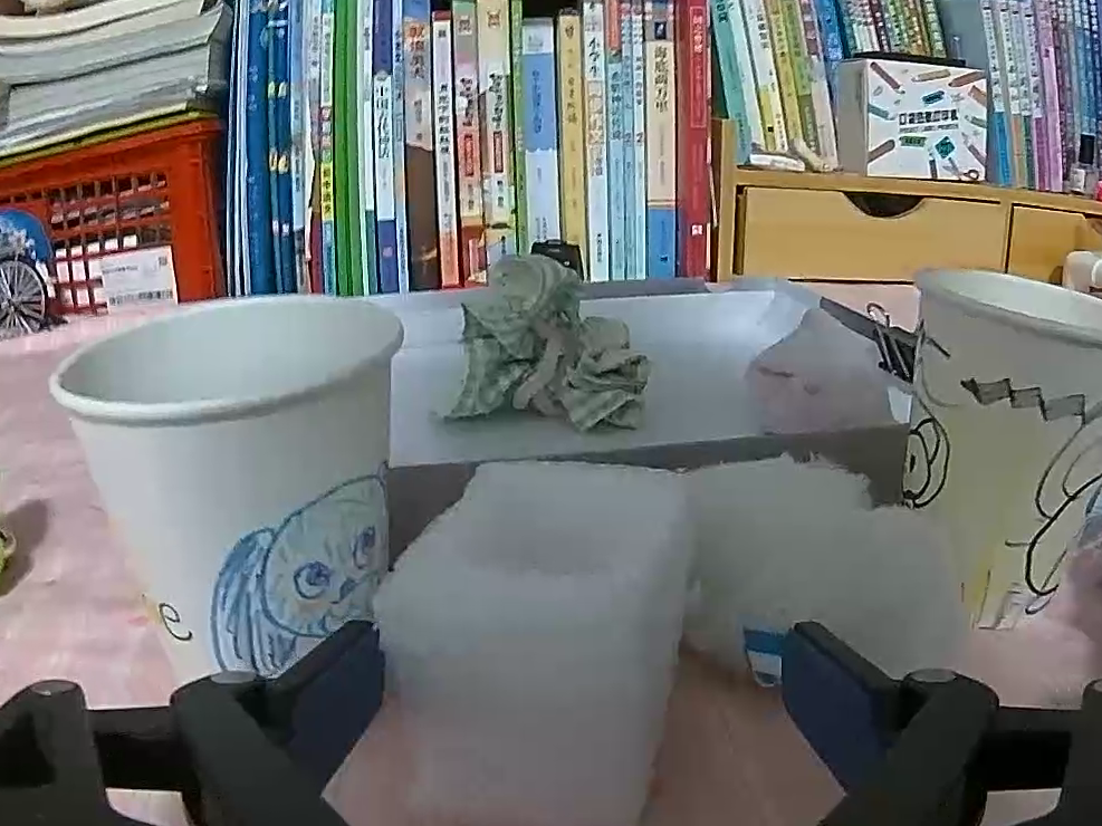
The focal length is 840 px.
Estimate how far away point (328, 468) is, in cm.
15.1
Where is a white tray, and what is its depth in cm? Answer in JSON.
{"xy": [706, 389], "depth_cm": 37.6}
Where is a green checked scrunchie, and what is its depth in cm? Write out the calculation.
Location: (549, 366)
Edges: (462, 333), (632, 347)
Apparent size = √((632 − 462)² + (347 − 333)²) = 171 px
Physical size ≈ 6.7 cm
Distance = focal length × physical size / apparent size = 840 × 6.7 / 171 = 32.9 cm
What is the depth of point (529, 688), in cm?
12.9
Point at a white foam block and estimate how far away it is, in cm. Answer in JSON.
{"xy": [533, 623], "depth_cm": 12.6}
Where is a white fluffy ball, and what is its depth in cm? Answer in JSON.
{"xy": [817, 556], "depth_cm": 18.7}
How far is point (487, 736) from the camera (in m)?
0.134
